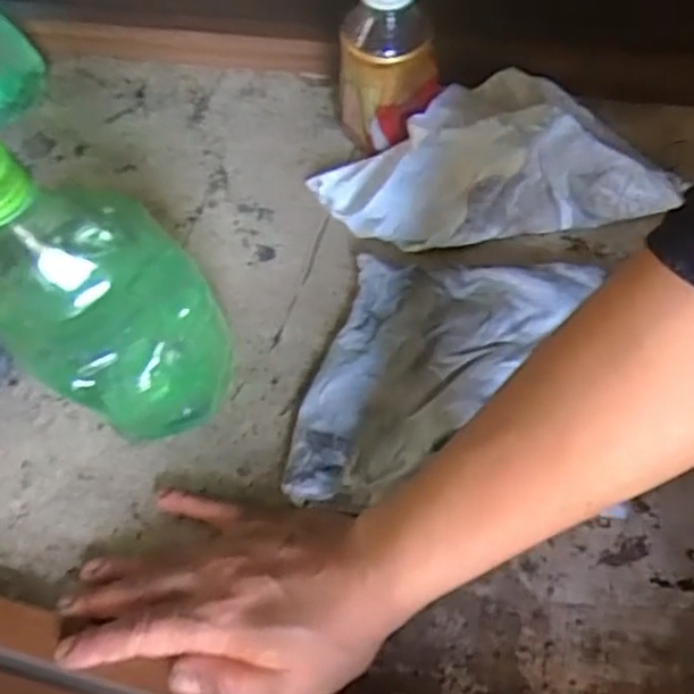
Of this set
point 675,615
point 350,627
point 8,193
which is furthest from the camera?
point 675,615

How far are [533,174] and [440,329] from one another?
0.12 meters

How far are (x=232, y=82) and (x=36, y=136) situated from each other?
0.15m

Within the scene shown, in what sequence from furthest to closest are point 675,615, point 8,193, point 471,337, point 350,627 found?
point 471,337 → point 675,615 → point 350,627 → point 8,193

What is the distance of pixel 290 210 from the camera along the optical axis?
50.6 centimetres

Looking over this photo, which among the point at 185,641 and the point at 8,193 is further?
the point at 185,641

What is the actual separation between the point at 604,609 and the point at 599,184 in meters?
0.25

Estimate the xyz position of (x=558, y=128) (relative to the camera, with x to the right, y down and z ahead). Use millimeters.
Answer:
(131, -136, 462)

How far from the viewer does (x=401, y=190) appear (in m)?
0.47

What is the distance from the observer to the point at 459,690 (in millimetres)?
362

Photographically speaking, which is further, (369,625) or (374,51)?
(374,51)

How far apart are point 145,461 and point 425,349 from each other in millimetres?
169

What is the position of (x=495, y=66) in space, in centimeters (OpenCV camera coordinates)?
(10.5, -19.7, 52.2)

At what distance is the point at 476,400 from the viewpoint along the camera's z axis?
41.1 centimetres

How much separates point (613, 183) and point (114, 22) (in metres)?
0.40

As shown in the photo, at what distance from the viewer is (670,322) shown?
0.770 feet

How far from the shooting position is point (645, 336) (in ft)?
0.79

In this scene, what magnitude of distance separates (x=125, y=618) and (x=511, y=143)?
33.3 centimetres

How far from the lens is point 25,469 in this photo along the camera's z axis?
1.414 feet

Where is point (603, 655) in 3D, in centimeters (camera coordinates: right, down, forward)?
(12.1, 14.5, 36.4)

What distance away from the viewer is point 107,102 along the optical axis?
1.866 feet

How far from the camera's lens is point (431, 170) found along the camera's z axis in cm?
46.4

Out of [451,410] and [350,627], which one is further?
[451,410]
